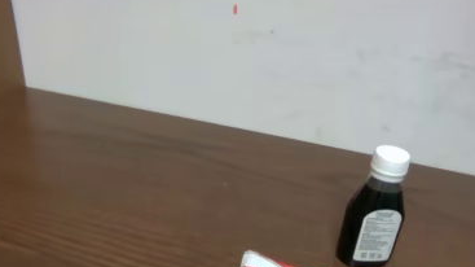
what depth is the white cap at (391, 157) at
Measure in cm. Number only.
33.6
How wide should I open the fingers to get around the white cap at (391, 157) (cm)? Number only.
2.8
